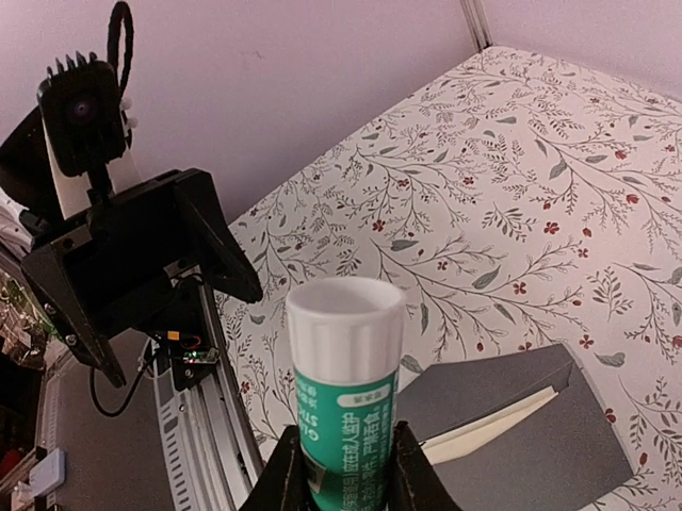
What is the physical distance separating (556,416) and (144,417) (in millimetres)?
497

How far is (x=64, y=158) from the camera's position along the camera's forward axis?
0.128m

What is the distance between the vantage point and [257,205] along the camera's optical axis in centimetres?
61.5

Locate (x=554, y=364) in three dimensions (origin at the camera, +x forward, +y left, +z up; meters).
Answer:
(0.250, -0.171, -0.090)

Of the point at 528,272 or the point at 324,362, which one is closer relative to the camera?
the point at 324,362

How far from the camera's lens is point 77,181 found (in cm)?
16.8

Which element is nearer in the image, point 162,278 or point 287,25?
point 162,278

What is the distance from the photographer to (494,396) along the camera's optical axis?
0.264 meters

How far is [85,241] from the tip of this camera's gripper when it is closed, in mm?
161

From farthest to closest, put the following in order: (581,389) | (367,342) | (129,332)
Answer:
(129,332)
(581,389)
(367,342)

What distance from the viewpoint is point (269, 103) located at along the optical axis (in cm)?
58.4

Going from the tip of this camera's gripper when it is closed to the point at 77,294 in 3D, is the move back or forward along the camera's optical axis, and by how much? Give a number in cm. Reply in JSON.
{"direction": "forward", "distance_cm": 2.8}

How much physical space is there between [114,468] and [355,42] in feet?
2.621

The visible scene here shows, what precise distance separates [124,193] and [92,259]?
0.040m

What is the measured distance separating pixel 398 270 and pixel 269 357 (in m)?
0.176

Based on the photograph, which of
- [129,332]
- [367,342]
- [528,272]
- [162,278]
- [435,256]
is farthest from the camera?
[129,332]

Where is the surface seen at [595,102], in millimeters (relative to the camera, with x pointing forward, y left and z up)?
(404, -363, 217)

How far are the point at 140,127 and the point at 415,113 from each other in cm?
45.9

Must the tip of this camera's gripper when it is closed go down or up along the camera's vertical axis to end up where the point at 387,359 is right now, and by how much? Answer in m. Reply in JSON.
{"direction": "up", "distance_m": 0.032}

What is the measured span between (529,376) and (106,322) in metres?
0.301

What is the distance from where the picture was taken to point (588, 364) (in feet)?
0.794

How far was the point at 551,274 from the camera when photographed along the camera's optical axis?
30.6 centimetres

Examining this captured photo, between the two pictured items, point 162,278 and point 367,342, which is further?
point 162,278

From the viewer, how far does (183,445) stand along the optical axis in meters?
0.368

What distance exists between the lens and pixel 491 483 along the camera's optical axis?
0.217m

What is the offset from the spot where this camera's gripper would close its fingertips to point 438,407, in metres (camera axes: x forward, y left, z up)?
(0.187, -0.079, -0.077)

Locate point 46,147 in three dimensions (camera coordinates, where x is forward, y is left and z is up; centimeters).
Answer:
(17.1, 18.8, 6.7)
